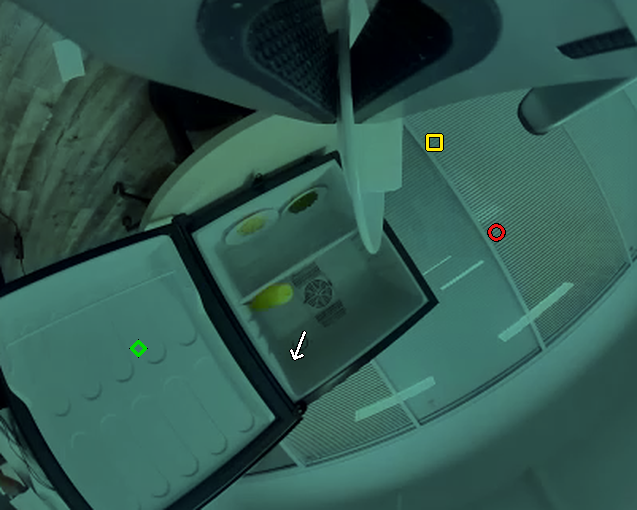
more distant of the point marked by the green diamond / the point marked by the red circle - the point marked by the red circle
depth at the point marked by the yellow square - 1.423 metres
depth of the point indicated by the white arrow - 0.653 metres
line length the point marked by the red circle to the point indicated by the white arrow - 1.512 metres
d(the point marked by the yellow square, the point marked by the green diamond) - 1.791 metres
